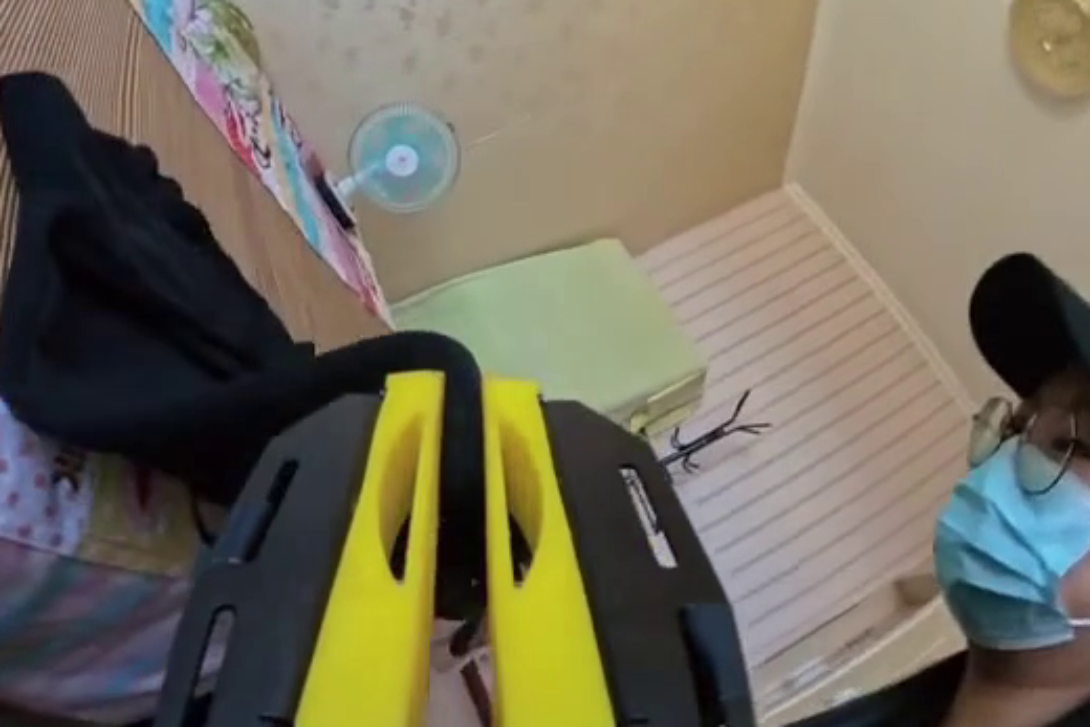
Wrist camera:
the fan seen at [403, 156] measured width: 43.9 cm
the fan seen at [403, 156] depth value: 219.9 cm
